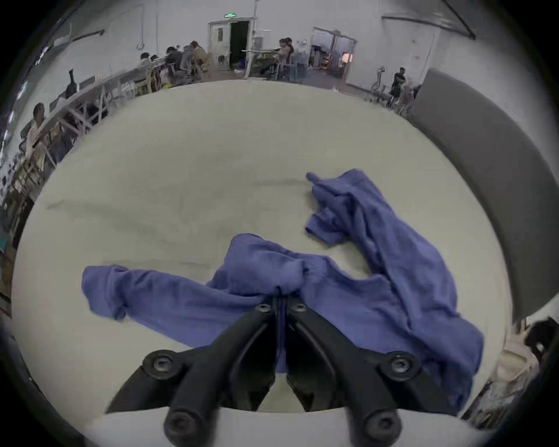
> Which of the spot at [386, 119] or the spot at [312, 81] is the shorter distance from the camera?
The spot at [386, 119]
